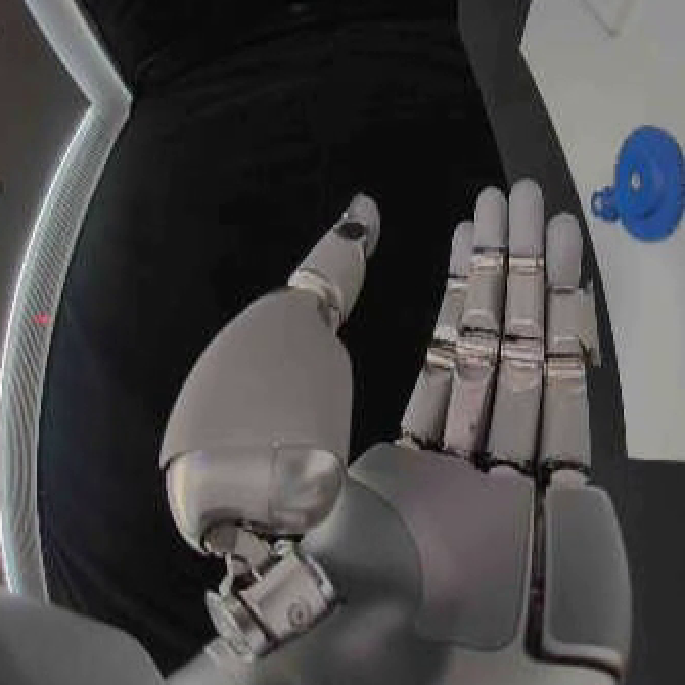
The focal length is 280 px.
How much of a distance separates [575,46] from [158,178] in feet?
4.323

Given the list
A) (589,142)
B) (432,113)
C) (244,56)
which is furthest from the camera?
(244,56)

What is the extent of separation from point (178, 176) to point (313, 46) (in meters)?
0.673

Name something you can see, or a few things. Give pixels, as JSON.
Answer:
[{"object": "blue gear", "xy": [651, 183]}]

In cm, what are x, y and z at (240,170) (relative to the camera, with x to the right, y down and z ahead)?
(-35.1, -43.6, 82.1)

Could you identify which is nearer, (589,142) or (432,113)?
(589,142)

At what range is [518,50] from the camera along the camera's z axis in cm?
20.7

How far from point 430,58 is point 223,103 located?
82.6 cm

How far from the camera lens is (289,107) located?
816 mm

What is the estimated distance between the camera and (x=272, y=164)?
78.6 cm

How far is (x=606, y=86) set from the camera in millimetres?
100

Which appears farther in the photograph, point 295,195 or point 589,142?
point 295,195

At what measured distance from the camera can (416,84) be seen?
0.702 m

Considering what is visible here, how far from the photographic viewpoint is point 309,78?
817 mm

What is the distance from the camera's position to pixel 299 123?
0.788 meters

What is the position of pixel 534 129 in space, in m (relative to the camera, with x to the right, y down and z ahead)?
(0.213, -0.188, 0.224)

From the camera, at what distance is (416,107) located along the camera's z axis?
69.0cm

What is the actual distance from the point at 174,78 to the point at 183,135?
494mm
